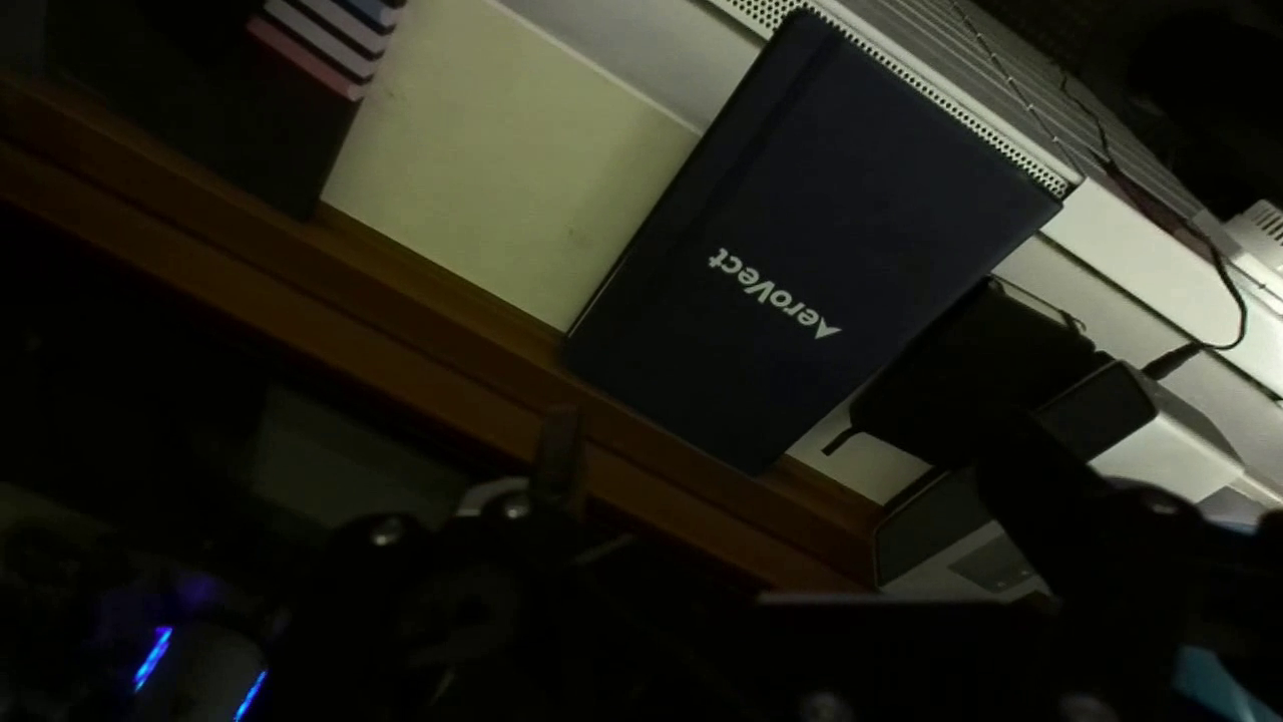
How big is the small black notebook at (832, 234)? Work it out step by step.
True size ≈ 21.5 cm
Edges: (683, 437), (931, 101)
Size in the image = √((931 - 683)² + (437 - 101)²) = 418 px
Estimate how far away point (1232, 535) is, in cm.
11.7
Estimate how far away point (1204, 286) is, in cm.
53.4
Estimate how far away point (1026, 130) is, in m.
0.508
